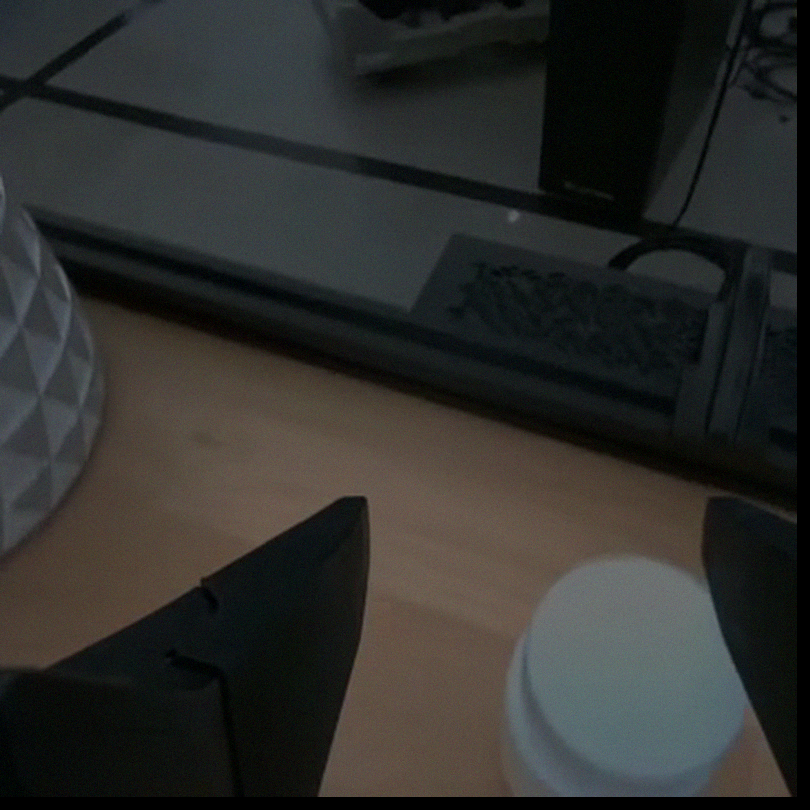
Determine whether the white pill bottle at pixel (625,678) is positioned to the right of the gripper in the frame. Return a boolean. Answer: True
